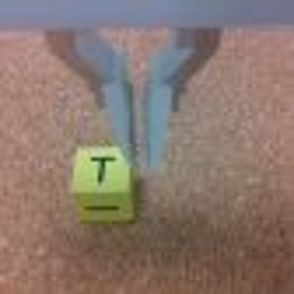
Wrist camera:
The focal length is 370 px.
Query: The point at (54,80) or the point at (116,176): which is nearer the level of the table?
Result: The point at (54,80) is lower.
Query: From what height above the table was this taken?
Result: It's 21.2 cm up.
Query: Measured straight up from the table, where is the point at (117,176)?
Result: Its height is 3.6 cm.
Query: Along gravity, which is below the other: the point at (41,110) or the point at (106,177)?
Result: It's the point at (41,110).
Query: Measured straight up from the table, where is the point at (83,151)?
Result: Its height is 3.6 cm.
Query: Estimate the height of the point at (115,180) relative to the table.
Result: Its height is 3.6 cm.
